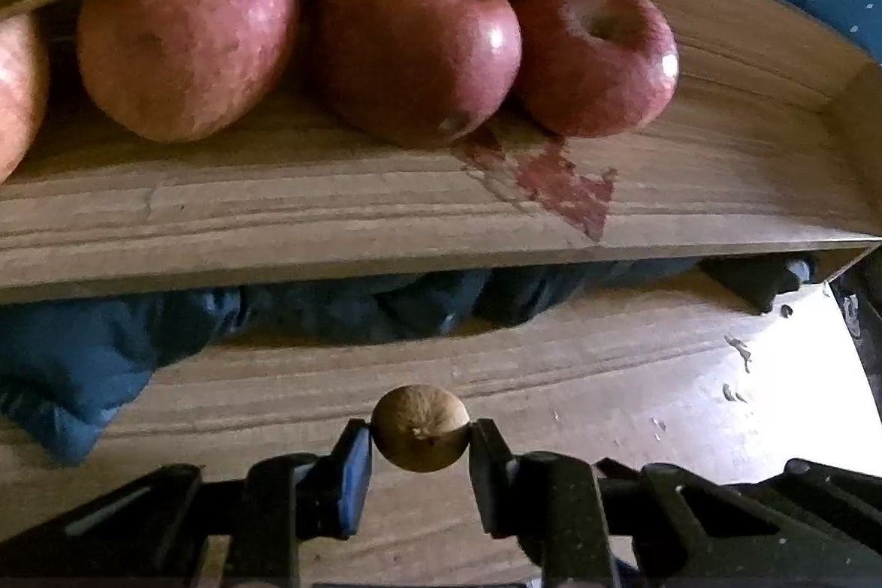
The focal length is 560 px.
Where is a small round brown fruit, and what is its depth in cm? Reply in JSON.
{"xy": [419, 429], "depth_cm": 14.1}
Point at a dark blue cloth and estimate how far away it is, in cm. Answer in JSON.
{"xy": [85, 357], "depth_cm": 15.8}
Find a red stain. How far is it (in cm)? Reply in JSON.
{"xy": [566, 185], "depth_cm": 19.9}
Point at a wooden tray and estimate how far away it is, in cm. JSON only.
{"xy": [340, 207], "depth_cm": 16.6}
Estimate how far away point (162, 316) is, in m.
0.16
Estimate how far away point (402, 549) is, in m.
0.19
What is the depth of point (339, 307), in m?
0.20
